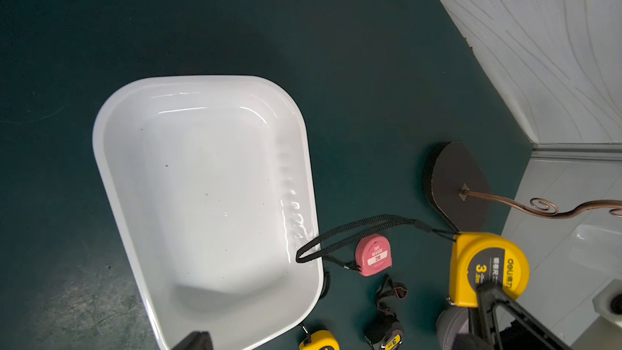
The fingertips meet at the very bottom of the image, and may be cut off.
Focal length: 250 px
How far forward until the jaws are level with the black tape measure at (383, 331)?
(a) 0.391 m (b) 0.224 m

b

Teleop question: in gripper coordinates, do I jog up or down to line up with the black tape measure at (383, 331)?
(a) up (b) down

b

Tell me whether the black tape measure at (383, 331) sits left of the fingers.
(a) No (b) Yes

a

